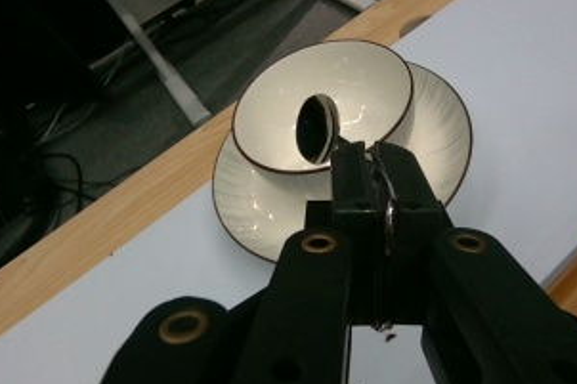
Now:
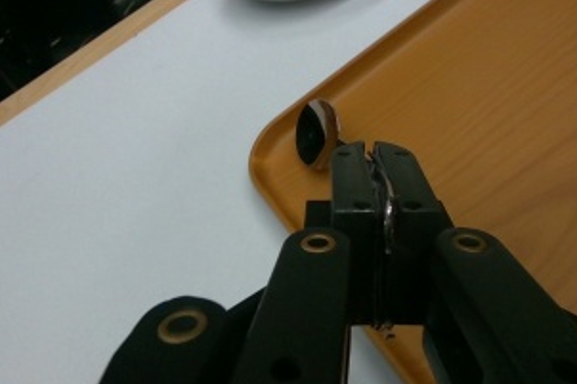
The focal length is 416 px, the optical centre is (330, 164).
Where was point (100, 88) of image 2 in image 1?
[64, 346]
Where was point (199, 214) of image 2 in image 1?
out of view
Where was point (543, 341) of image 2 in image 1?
on the gripper
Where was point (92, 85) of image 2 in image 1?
[55, 335]
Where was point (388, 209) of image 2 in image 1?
on the gripper
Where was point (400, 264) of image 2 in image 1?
on the gripper
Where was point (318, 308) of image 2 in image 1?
on the gripper
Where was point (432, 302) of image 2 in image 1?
on the gripper
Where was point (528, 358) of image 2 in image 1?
on the gripper
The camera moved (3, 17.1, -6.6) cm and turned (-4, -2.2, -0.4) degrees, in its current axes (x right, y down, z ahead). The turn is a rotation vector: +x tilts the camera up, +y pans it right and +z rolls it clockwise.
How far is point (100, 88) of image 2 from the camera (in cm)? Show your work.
In image 1: (64, 346)
Lens distortion: small
Without the rotation = (64, 346) rotated by (4, 2.2, 0.4) degrees = (92, 307)
Parallax in y = 307 - 88 = 219 px
Pixels from centre = 307 - 164 = 143 px
Depth = (focal length * move down - pixels from centre * move ahead) / parallax = (416 * 17.1 - 143 * (-6.6)) / 219 = (7113.6 - (-943.8)) / 219 = 8057.4 / 219 = 36.8 cm
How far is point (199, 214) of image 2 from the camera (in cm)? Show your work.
In image 1: out of view, so can't triangulate
Depth by eye ≈ 24.6 cm
